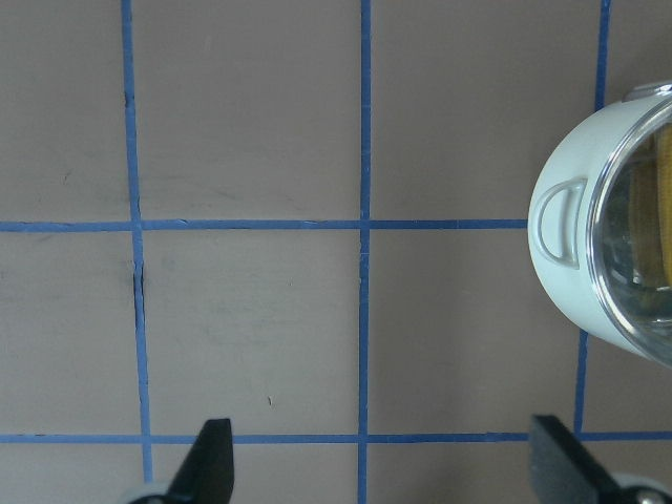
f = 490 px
How much reach is still needed along the approach axis to get level with the lid at (631,205)?
Answer: Around 33.4cm forward.
how much sideways and how much vertical for the gripper to target the lid at (631,205)
Answer: 28.1cm to the right and 7.1cm up to line up with the lid at (631,205).
What does the arm have to do, in the gripper's frame, to bring its fingertips to the pot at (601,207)?
Answer: Estimate: 19.4cm to the right, 7.0cm up and 22.9cm forward.
